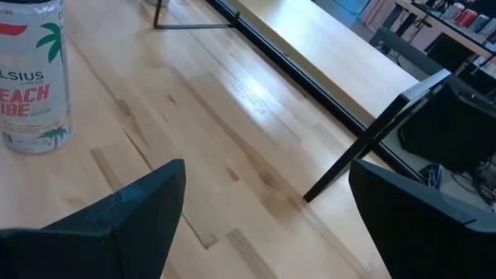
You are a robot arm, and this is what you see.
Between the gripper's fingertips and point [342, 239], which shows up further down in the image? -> Point [342, 239] is further down in the image.
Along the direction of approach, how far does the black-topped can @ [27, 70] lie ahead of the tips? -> Looking down the gripper's axis, the fingertips are behind the black-topped can @ [27, 70] by 10.2 cm.
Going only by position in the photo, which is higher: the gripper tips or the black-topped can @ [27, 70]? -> The black-topped can @ [27, 70] is higher in the photo.
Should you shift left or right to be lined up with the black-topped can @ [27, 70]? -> The lateral correction needed for the black-topped can @ [27, 70] is to the left.
